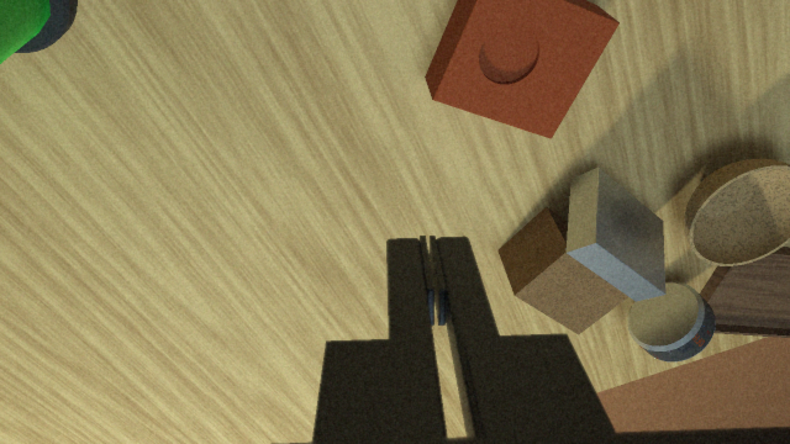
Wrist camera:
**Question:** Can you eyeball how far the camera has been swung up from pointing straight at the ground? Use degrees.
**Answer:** 36

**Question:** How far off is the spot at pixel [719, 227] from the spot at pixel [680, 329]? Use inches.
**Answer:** 4.5

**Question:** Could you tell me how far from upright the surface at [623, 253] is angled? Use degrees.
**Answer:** 28

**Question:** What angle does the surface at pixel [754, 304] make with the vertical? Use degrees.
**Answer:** 90

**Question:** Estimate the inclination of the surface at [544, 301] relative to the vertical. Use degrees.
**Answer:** 90

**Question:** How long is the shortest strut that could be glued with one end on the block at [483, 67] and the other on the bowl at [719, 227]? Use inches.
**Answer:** 6.8

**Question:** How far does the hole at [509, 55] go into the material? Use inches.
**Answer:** 0.2

